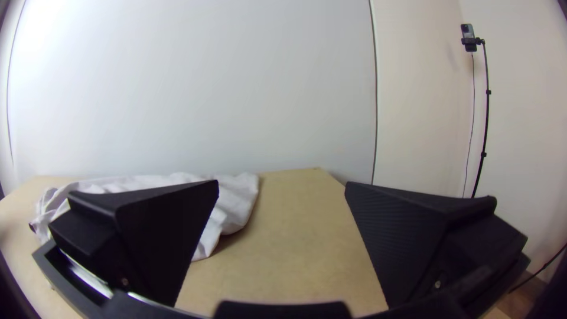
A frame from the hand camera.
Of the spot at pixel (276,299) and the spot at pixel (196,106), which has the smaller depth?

spot at pixel (276,299)

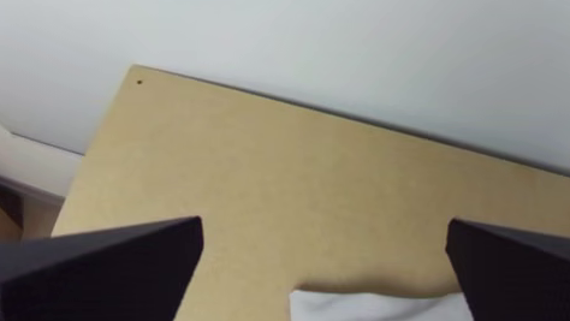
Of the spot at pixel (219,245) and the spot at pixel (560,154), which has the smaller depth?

spot at pixel (219,245)

